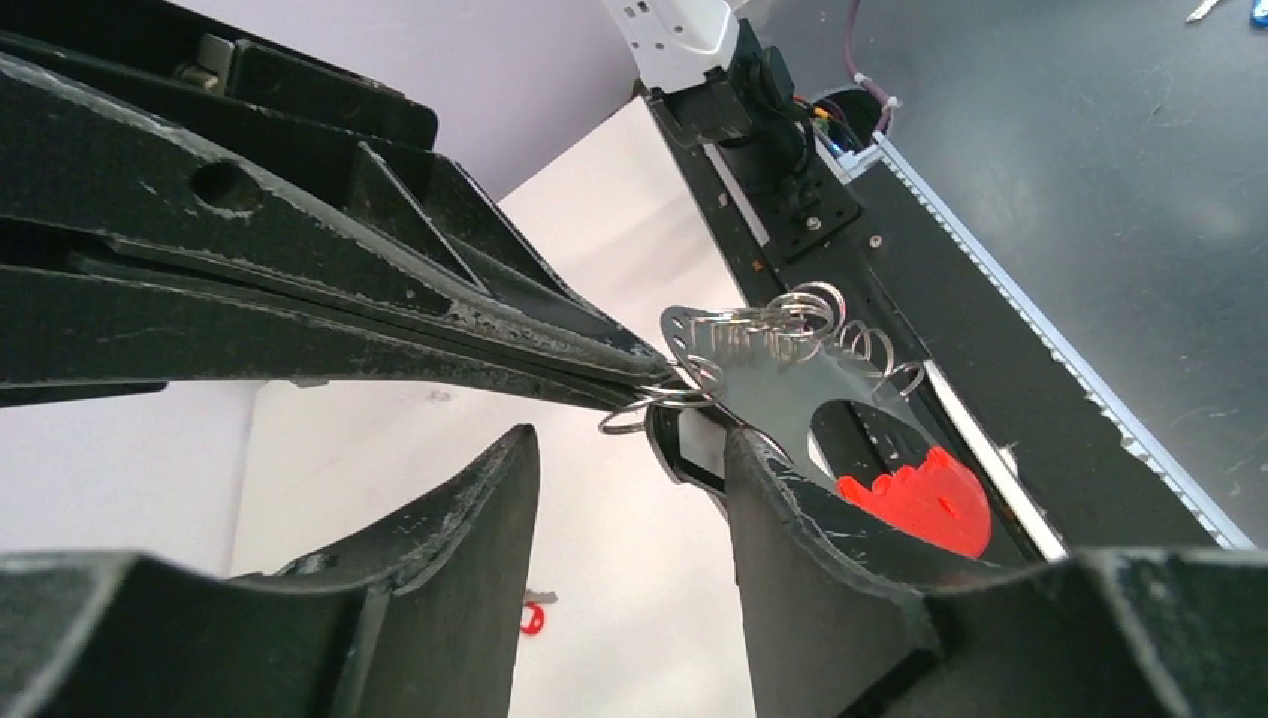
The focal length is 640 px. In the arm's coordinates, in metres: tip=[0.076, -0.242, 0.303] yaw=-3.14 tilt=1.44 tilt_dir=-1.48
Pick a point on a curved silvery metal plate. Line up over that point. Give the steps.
Curved silvery metal plate: pixel (785, 374)
Spot straight below the gripper: (631, 437)
Gap right in the image ≈ 0.034 m
Gap up in the image ≈ 0.014 m
Image right, in the arm's axes = (cos(yaw), sin(yaw)) = (cos(-3.14), sin(-3.14)) = (-1.000, -0.002)
Image up, in the arm's axes = (-sin(yaw), cos(yaw)) = (0.002, -1.000)
Move = gap right * image right + gap up * image up = 0.034 * (-1.000, -0.002) + 0.014 * (0.002, -1.000) = (-0.034, -0.014) m
Goal = tip + move = (0.076, -0.242) + (-0.034, -0.014) = (0.042, -0.256) m
Distance to move = sqrt((-0.034)^2 + (-0.014)^2) = 0.037 m
Lined up to begin with (within 0.02 m)? 0.037 >= 0.02, so no
